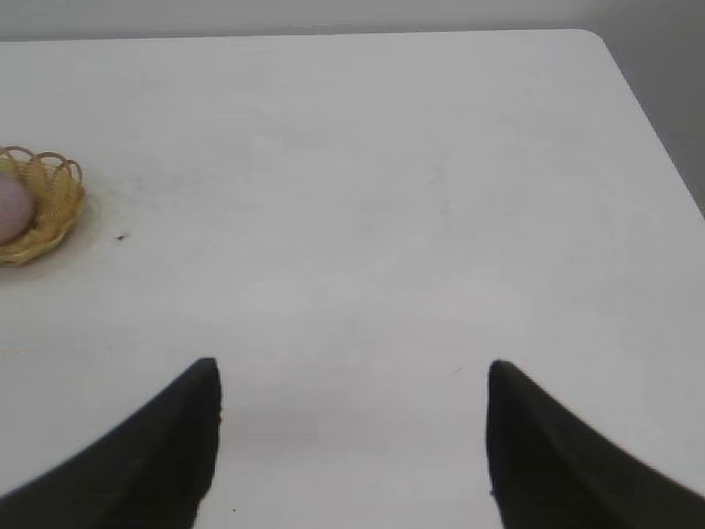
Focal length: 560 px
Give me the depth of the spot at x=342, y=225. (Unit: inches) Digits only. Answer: 17.3
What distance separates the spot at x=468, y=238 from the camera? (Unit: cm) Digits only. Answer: 43.1
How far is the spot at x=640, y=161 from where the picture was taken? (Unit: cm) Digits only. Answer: 48.7
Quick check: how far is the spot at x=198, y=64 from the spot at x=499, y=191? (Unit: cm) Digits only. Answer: 33.4
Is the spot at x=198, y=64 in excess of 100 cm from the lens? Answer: Nope
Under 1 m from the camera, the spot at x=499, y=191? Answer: Yep
